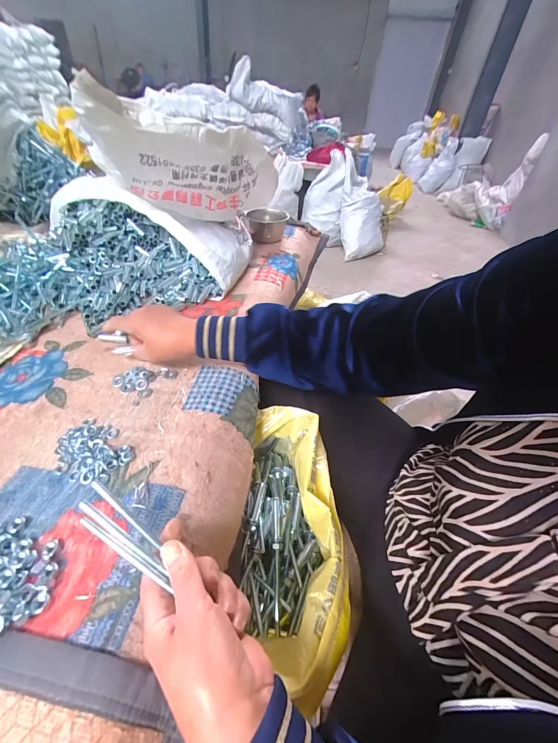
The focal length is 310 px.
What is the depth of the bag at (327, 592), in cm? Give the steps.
Opposite edges: (304, 410), (304, 715)
Physical size ≈ 38.6 cm
Apparent size = 715 - 410 = 305 px
Depth = focal length · physical size / apparent size = 310 · 38.6 / 305 = 39.2 cm
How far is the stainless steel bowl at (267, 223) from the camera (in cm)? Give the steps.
Opposite edges: (245, 216), (288, 216)
Physical size ≈ 12.5 cm
Apparent size = 288 - 245 = 43 px
Depth = focal length · physical size / apparent size = 310 · 12.5 / 43 = 90.1 cm
